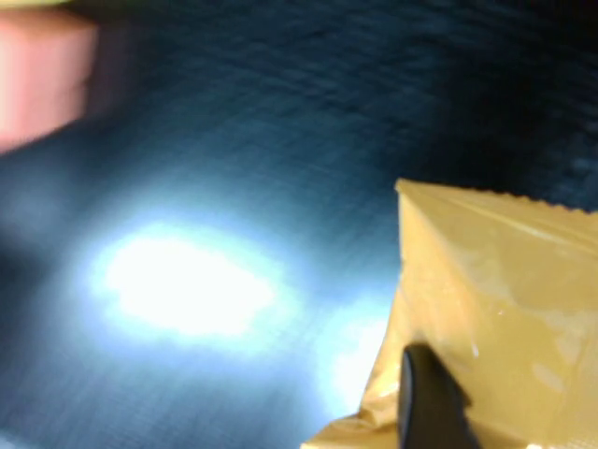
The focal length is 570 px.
From the lens, the surface at (405,83) is about 6 in away.
The z-distance from the camera to the surface at (42,232) is 8 in.
The camera is separated from the surface at (179,397) by 9 in.
The camera is separated from the surface at (165,340) by 9 in.
Depth-wise, of the surface at (173,55) and the surface at (202,393), the nearer is the surface at (173,55).
The distance from the camera to the surface at (253,413) comes out to 9 in.
The distance separating the surface at (42,232) and the surface at (253,413) is roughly 4 in.
The direct distance between the surface at (173,55) and the surface at (405,83) works out to 3 in.
